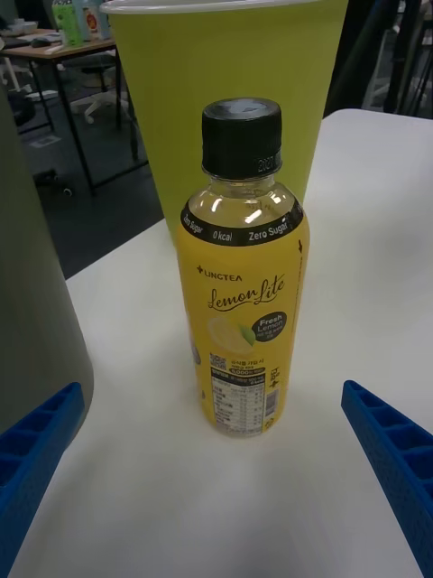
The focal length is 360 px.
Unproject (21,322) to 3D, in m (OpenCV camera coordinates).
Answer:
(-0.098, 0.016, 0.178)

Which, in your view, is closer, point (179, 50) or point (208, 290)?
point (208, 290)

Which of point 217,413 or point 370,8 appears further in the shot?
point 370,8

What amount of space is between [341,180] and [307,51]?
0.987 feet

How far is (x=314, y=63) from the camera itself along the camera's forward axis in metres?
0.265

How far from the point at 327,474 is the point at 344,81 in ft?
4.182

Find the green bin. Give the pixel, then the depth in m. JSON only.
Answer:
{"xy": [180, 81], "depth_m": 0.257}

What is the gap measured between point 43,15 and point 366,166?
9.631 feet

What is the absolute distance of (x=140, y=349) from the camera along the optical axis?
0.311 m

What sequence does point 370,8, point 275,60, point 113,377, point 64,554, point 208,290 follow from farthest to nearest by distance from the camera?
1. point 370,8
2. point 113,377
3. point 275,60
4. point 64,554
5. point 208,290

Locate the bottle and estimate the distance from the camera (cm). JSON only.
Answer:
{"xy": [244, 312], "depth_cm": 15.9}

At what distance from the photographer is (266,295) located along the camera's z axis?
154mm

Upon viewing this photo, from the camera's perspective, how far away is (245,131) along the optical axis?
0.123 m

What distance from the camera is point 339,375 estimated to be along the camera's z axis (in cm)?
28.1

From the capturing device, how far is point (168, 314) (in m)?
0.342

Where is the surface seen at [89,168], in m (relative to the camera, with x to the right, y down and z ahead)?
(-0.804, -0.780, 2.251)

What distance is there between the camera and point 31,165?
2.391 meters

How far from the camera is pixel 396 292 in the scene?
34.7cm

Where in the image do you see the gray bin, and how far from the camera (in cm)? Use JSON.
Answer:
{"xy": [36, 298], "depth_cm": 18.6}

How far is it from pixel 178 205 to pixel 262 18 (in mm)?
173
